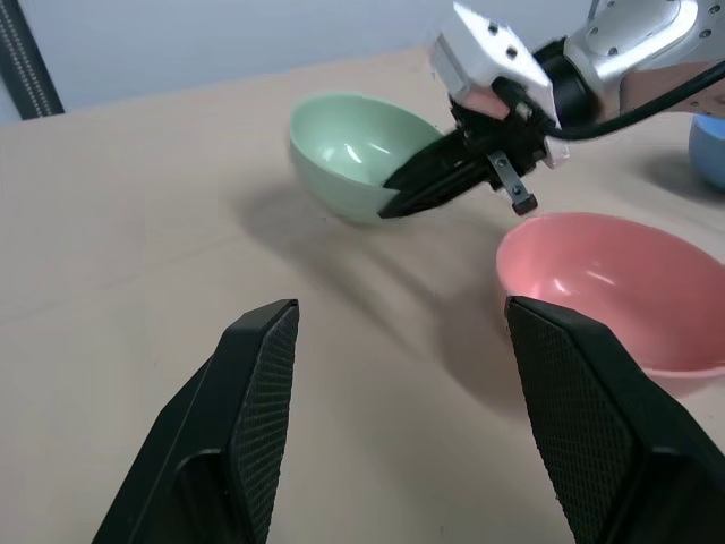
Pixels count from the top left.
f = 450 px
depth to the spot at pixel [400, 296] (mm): 309
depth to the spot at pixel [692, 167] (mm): 449
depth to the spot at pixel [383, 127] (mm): 360
